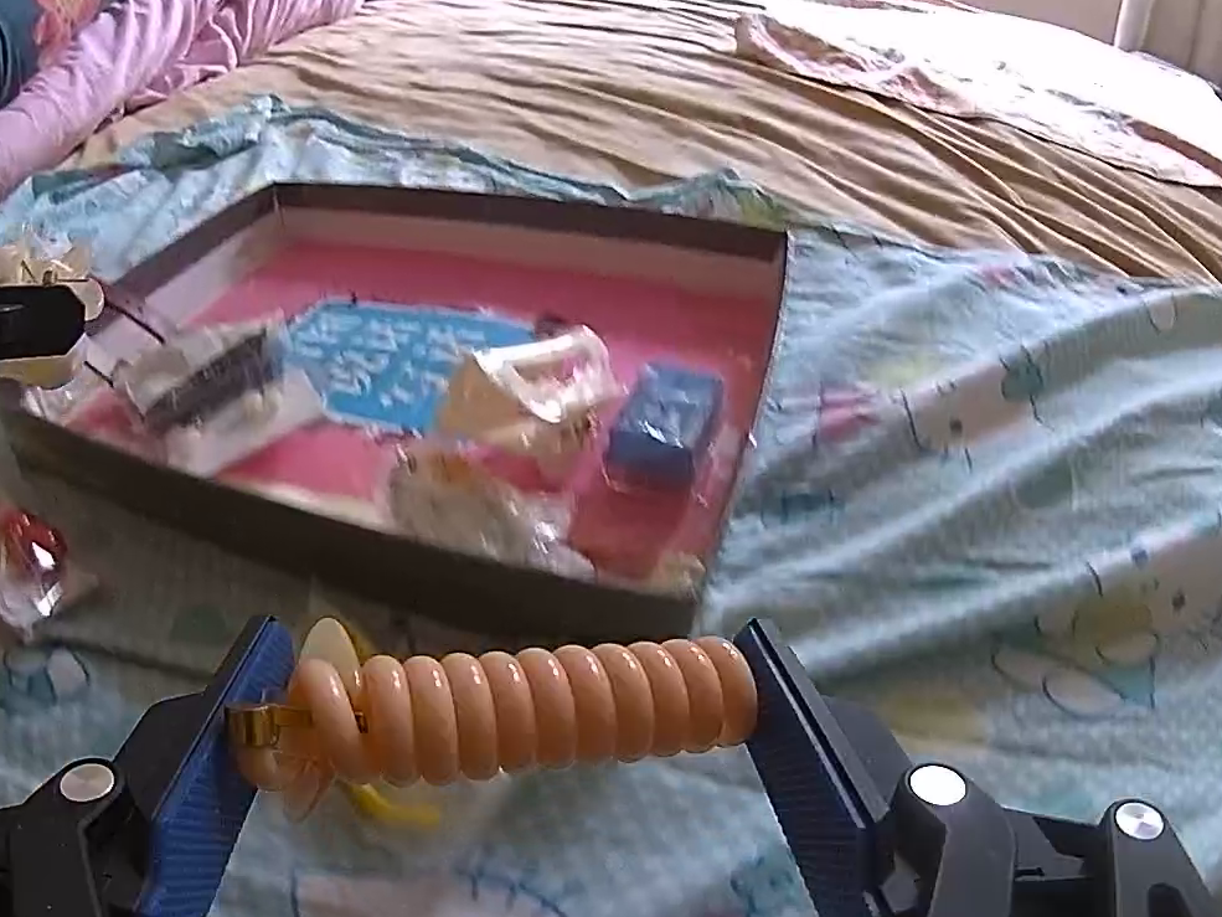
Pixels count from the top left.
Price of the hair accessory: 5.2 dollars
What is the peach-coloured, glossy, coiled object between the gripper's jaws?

A spiral hair tie

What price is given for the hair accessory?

5.2 dollars

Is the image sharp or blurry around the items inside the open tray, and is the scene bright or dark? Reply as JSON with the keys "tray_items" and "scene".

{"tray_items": "blurry", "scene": "bright"}

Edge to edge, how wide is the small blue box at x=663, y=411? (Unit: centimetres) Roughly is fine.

~3cm

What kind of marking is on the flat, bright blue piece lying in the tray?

It has white markings scattered across its blue surface.

